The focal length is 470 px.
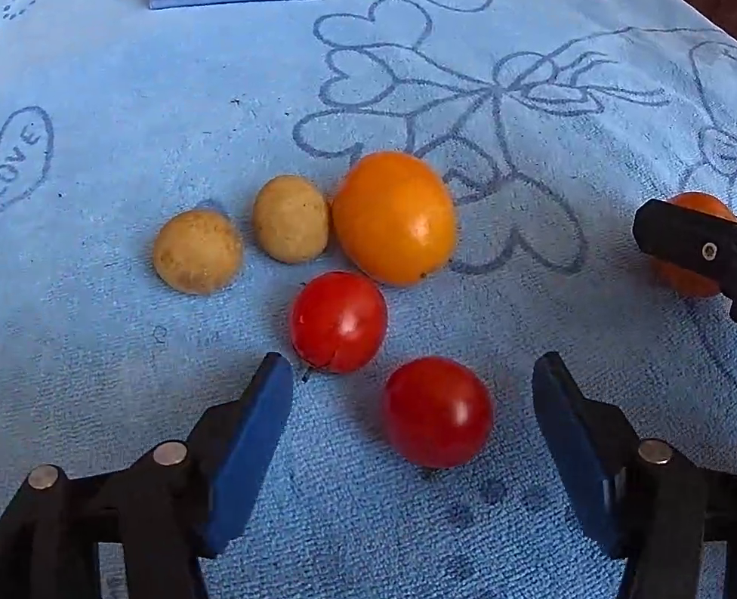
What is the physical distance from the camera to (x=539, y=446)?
12.2 cm

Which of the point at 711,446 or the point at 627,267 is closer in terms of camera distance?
the point at 711,446

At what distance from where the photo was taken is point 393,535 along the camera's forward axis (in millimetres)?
109

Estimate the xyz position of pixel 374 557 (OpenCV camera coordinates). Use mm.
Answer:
(0, 66, 105)

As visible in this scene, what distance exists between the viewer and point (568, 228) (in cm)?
16.3

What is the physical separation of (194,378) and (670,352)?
155 mm

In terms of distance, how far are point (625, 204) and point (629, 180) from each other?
0.017 meters

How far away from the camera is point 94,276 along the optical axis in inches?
5.73

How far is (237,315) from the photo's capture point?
0.142m

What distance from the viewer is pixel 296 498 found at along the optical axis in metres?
0.114

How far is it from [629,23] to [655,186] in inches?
7.61

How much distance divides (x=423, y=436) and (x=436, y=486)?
2.1 centimetres

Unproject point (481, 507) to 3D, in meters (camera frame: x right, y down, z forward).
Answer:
(0.029, 0.056, 0.113)

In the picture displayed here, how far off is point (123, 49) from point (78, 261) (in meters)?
0.158

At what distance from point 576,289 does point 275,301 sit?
101 millimetres

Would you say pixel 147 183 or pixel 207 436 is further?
pixel 147 183

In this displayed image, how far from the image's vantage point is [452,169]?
178 millimetres

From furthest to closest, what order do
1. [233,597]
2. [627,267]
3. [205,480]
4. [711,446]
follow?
[627,267], [711,446], [233,597], [205,480]

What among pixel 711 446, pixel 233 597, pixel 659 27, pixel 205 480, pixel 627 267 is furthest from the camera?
pixel 659 27

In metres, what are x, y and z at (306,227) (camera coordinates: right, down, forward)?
(-0.019, -0.022, 0.140)

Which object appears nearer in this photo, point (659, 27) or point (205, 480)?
point (205, 480)

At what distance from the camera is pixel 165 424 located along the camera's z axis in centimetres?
12.1

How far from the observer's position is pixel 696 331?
14.0 centimetres
